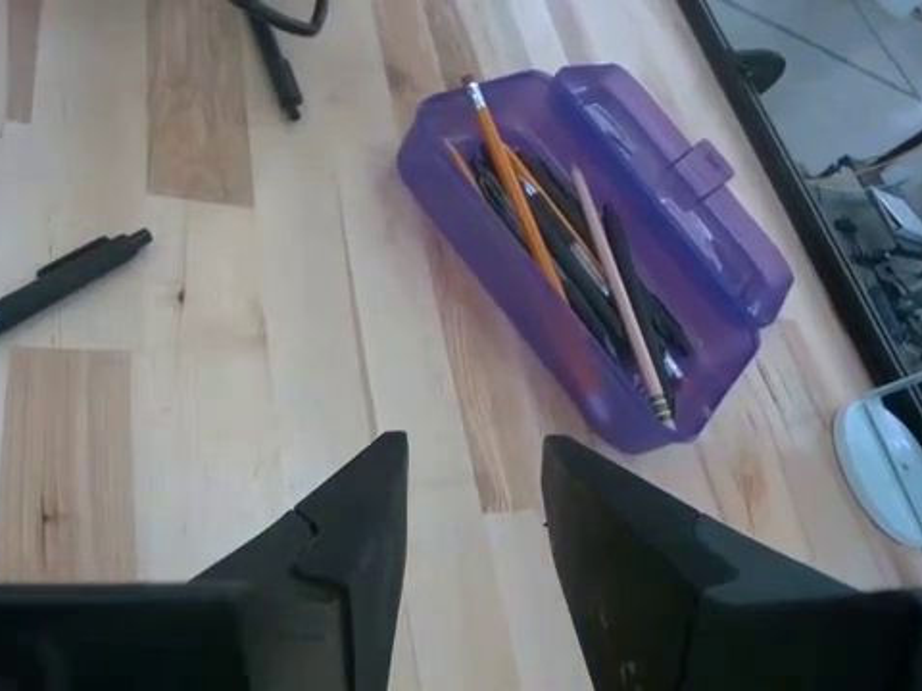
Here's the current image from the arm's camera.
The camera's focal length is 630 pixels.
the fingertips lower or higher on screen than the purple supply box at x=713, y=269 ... lower
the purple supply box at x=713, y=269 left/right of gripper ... right
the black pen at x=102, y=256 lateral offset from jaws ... 0.130 meters to the left
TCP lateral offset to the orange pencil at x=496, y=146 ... 0.031 meters to the right
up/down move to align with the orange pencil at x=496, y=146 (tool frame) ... 0.040 meters up
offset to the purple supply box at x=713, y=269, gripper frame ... 0.172 meters to the right / 0.034 meters down / 0.283 meters forward
